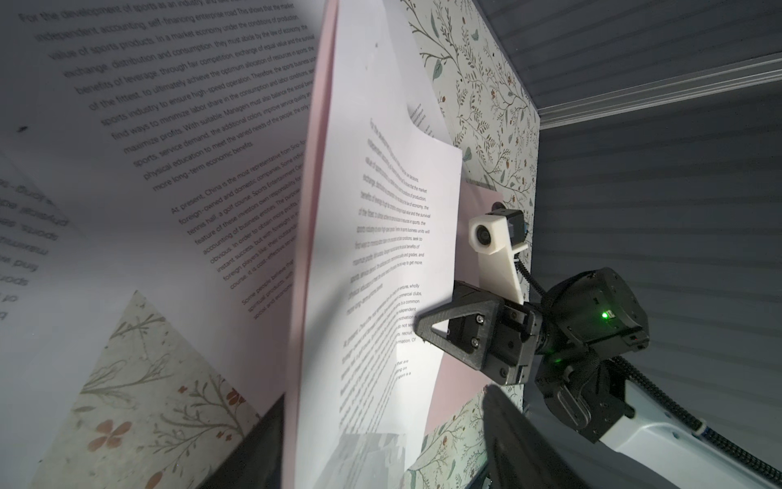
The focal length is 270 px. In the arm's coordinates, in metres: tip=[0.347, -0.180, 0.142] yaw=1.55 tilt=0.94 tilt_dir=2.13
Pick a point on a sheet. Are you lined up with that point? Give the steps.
Sheet: pixel (359, 309)
Spot straight below the gripper: (340, 378)
Error right in the picture: about 0.018 m
Error up in the picture: about 0.022 m
Picture right, in the arm's axes = (cos(yaw), sin(yaw)) = (cos(1.55), sin(1.55)) = (0.021, 1.000)
Picture up, in the arm's axes = (-sin(yaw), cos(yaw)) = (-1.000, 0.021)
Move = error right * picture right + error up * picture up = 0.018 * (0.021, 1.000) + 0.022 * (-1.000, 0.021) = (-0.022, 0.018) m
Target = tip + move = (0.347, -0.180) + (-0.022, 0.018) = (0.325, -0.162) m
Distance to move = sqrt((-0.022)^2 + 0.018^2) = 0.028 m
Lined up (within 0.02 m)? 0.028 >= 0.02, so no
